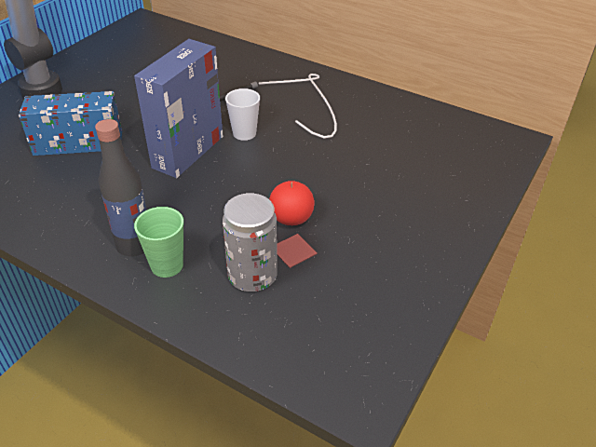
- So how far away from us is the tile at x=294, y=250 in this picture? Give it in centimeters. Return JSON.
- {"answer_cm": 100.7}
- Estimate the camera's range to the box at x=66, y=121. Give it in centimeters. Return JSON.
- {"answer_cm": 114.0}
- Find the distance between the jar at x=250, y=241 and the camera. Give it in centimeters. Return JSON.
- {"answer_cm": 86.5}
